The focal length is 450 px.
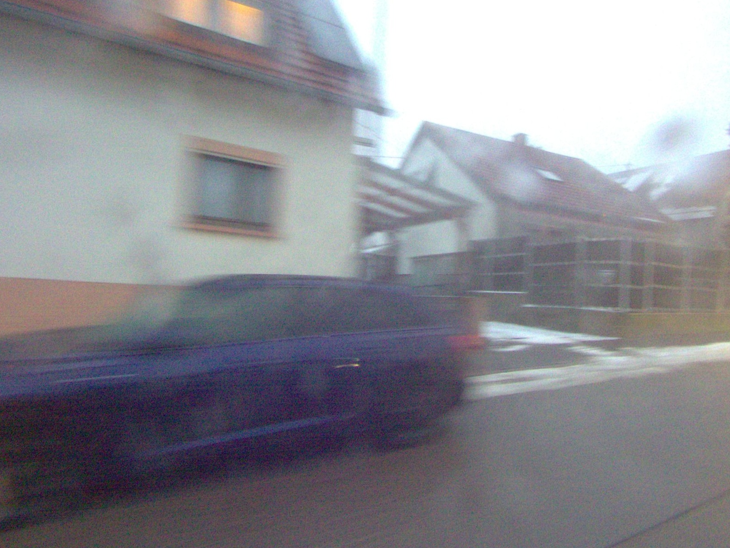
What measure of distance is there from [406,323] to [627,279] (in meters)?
10.2

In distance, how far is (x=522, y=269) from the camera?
14132 millimetres

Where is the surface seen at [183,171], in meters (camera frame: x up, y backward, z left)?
(1.54, -7.12, 2.85)

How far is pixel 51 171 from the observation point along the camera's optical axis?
6.28 m

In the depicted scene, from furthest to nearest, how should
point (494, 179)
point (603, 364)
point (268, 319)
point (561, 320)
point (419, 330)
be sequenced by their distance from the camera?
point (494, 179), point (561, 320), point (603, 364), point (419, 330), point (268, 319)

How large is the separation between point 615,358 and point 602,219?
12679mm

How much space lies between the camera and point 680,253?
42.5 ft

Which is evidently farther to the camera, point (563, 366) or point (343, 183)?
point (343, 183)

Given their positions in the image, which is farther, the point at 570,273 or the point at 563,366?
the point at 570,273

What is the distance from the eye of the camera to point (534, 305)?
13.3 m

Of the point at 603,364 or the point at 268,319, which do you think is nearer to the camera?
the point at 268,319

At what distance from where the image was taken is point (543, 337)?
33.3ft

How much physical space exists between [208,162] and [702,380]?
8.39m

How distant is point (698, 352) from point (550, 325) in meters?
3.75

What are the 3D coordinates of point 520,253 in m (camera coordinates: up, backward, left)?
(0.60, -14.17, -4.82)

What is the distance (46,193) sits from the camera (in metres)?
6.24

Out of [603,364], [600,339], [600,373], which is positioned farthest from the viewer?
[600,339]

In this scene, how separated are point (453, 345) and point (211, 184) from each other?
5.29 metres

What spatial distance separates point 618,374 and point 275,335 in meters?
6.22

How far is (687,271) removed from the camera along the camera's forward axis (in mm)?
12942

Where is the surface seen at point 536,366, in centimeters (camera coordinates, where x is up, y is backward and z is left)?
(-146, -751, -282)

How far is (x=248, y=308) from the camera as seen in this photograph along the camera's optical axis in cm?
323

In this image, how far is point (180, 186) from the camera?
7.07 m
